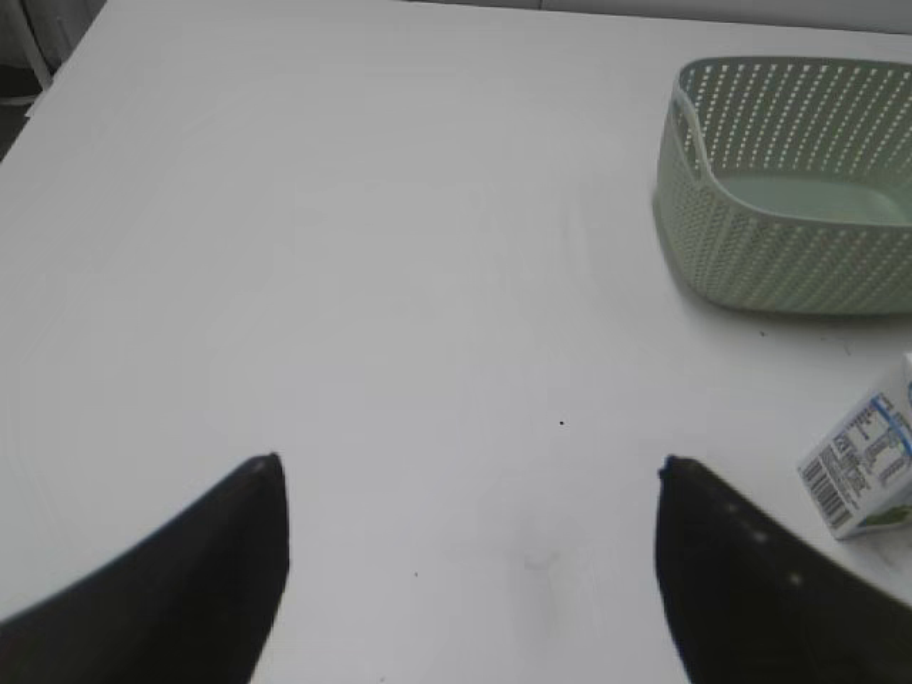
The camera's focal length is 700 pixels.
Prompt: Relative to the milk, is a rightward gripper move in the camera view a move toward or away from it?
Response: toward

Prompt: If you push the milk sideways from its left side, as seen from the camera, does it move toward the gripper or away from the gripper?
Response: away from the gripper

